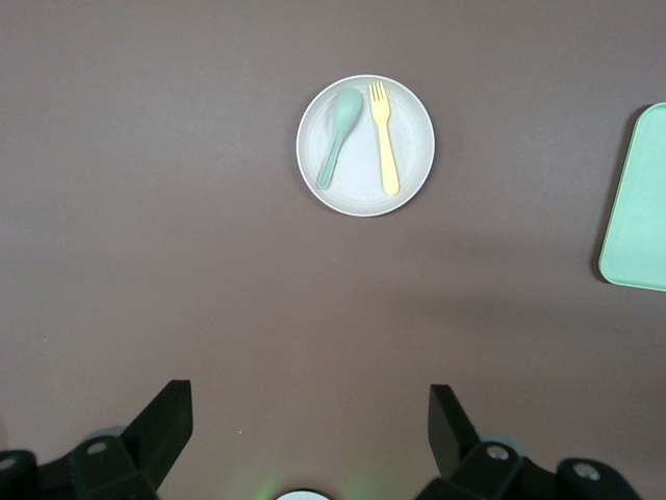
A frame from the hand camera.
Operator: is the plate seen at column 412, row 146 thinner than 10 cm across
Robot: no
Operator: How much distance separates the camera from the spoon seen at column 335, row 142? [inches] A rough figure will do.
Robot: Depth: 23 in.
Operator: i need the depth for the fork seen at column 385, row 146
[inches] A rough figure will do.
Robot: The camera is 23 in from the fork seen at column 385, row 146.
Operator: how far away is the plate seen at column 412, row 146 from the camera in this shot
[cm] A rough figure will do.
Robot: 60 cm.
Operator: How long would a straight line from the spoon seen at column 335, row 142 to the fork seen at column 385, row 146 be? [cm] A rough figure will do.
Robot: Somewhere around 7 cm.
